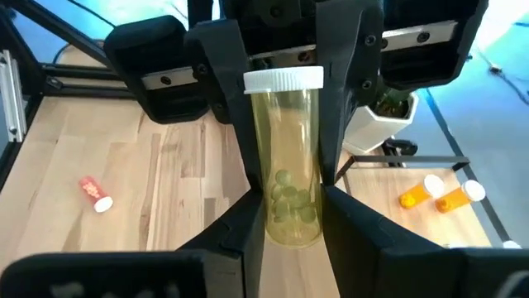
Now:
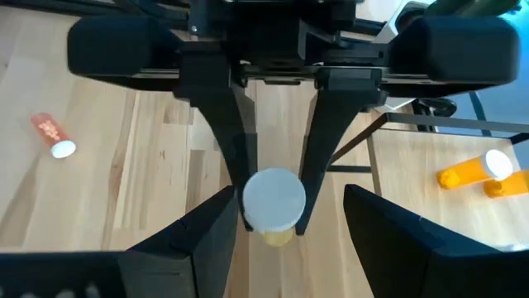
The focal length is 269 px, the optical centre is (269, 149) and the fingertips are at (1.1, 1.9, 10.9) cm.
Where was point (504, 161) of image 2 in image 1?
[438, 182]
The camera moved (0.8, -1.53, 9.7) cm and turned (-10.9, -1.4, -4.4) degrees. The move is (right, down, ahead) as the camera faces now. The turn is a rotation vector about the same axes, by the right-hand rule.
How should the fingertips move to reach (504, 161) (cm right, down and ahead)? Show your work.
Same point in image 1: (438, 182)
Lens distortion: small
With the camera's turn undone = (438, 182) rotated by (10.9, 1.4, 4.4) degrees = (444, 144)
Disparity in x = 444 − 504 = -60 px
Pixels from centre = 444 − 269 = 175 px
Depth = (focal length × move right − pixels from centre × move ahead) ÷ disparity = (269 × 0.8 − 175 × 9.7) ÷ (-60) = (215.2 − 1697.5) ÷ (-60) = -1482.3 ÷ (-60) = 24.7 cm
Right of the camera ≈ 21.9 cm
Down from the camera ≈ 1.1 cm
From the fingertips = (right, down, depth) − fingertips = (21.9, 1.1, 24.7) − (1.1, 1.9, 10.9) = (20.8, -0.8, 13.8) cm
Is that point where the fingertips would close? no
